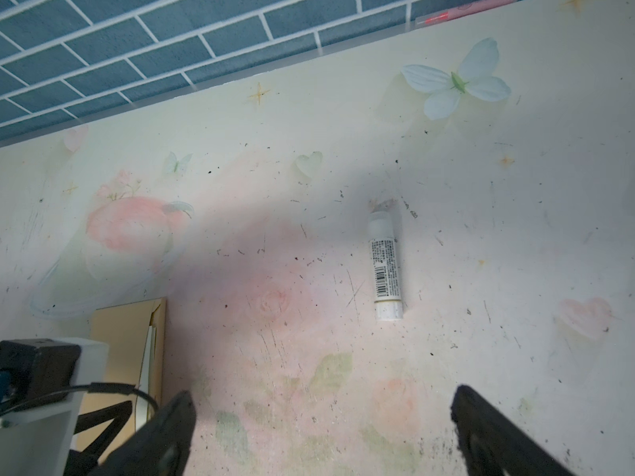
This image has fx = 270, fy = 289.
1. Along the camera's viewing axis, how much farther is the spot at column 5, row 203 than the spot at column 401, row 177?
[A] 78cm [B] 28cm [C] 17cm [D] 47cm
[C] 17cm
2. So how far away from us is the spot at column 85, row 377 in this picture?
[A] 17cm [B] 44cm [C] 27cm
[A] 17cm
3. What is the depth value of the spot at column 266, row 194?
[A] 18cm [B] 118cm [C] 63cm [D] 33cm
[D] 33cm
4. How far away does the spot at column 173, row 197 sit from the point where this was shot?
[A] 19cm [B] 72cm [C] 37cm [D] 10cm
[C] 37cm
5. How far is the spot at column 504, row 199 from where the picture was taken?
[A] 59cm [B] 26cm [C] 39cm [D] 17cm
[B] 26cm
6. Distance of the spot at column 283, row 319 from the lens?
[A] 28cm [B] 49cm
[A] 28cm
7. Tell me how far it is between the spot at column 504, row 199 and the spot at column 5, row 203.
[A] 74cm [B] 162cm [C] 355cm
[A] 74cm
